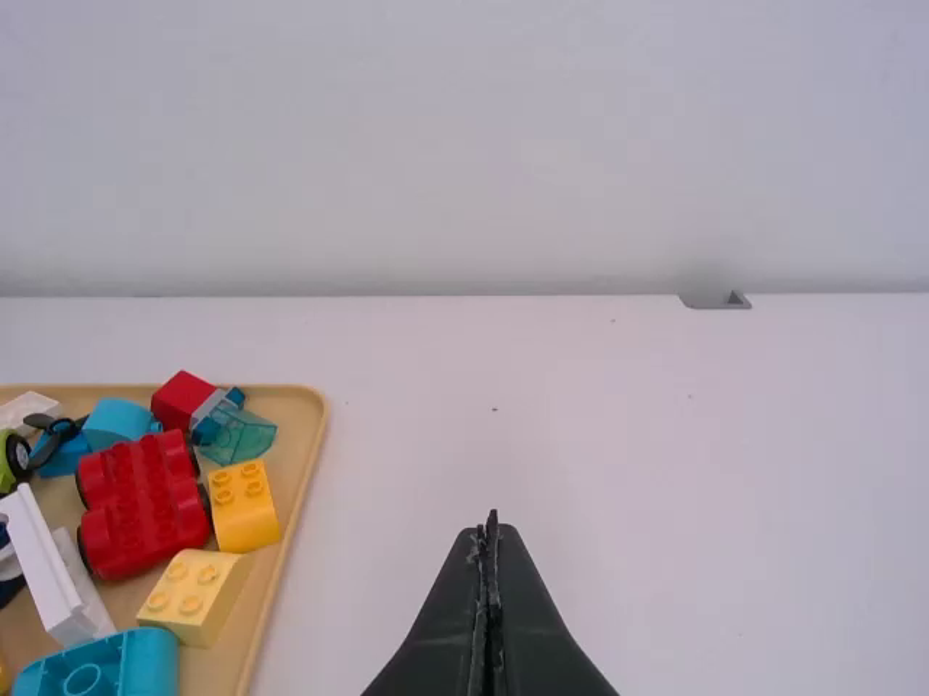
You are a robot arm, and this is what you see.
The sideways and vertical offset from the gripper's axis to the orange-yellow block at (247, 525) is 12.6cm left and 14.8cm down.
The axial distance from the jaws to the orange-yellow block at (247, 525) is 16.6cm.
